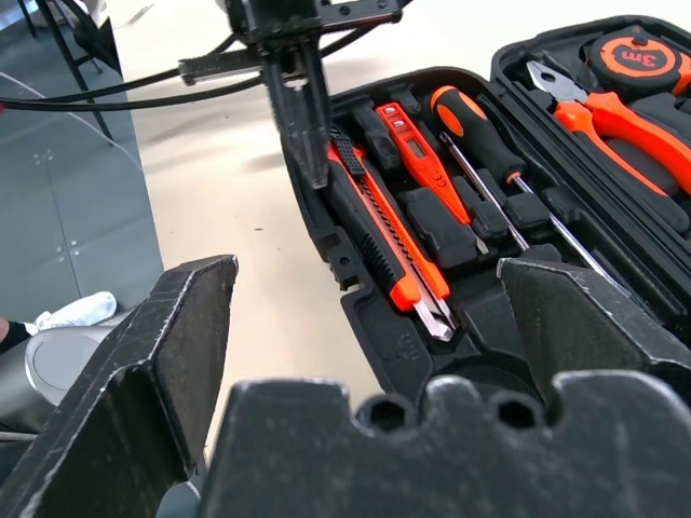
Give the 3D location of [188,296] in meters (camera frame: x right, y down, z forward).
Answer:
(-0.026, 0.007, 0.071)

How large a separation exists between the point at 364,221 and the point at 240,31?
0.11 metres

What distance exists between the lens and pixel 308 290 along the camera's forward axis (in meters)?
0.23

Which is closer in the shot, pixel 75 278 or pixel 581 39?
pixel 581 39

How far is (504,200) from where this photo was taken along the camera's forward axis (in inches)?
9.12

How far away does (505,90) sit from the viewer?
26.9 centimetres

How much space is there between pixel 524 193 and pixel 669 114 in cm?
10.9

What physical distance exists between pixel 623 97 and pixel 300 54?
0.21 meters

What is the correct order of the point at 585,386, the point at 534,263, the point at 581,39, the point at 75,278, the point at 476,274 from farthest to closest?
the point at 75,278 → the point at 581,39 → the point at 476,274 → the point at 534,263 → the point at 585,386

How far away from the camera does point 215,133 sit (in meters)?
0.31

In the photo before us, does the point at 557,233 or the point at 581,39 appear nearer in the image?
the point at 557,233

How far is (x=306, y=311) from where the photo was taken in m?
0.22

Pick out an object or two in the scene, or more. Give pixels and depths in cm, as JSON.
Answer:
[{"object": "orange-and-black handle", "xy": [475, 120], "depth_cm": 25.9}]

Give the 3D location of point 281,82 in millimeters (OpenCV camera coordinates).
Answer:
(-31, -88, 218)

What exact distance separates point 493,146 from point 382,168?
65 millimetres

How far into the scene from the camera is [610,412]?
48 mm

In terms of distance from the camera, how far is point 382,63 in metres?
0.34

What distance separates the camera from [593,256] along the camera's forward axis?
21.2 cm
